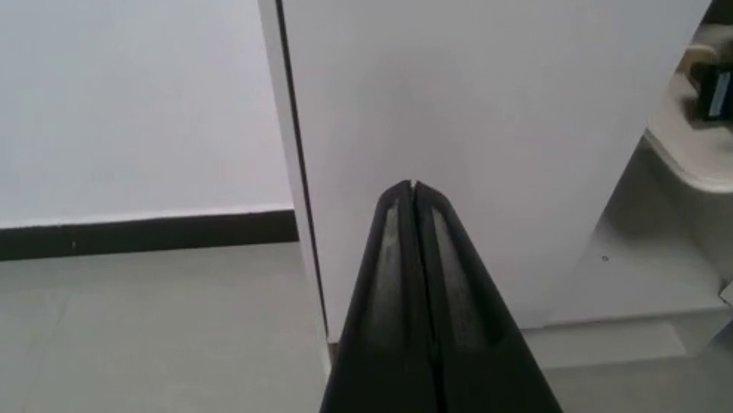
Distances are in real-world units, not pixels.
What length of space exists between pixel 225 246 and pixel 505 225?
1.585 ft

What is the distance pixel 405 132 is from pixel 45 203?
59.8 centimetres

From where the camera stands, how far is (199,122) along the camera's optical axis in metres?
0.606

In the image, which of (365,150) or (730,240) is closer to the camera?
(365,150)

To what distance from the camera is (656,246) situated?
1.963 feet

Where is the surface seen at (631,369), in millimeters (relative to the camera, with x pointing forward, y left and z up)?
(650, -367, -226)

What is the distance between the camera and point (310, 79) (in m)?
0.282

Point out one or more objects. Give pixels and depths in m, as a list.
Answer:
- closed door (493,95): 0.301 m

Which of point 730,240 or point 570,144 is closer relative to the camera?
point 570,144

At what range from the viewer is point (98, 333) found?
67.5 cm

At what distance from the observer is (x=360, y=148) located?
0.323 meters

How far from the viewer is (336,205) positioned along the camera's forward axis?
0.358 metres

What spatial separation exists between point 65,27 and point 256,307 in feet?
1.365

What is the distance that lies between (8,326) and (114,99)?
383 millimetres

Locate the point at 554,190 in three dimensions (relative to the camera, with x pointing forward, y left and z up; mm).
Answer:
(366, -144, 12)

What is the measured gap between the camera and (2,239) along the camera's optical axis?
0.699 metres

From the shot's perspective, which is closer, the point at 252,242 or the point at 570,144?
the point at 570,144

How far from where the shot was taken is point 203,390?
24.67 inches
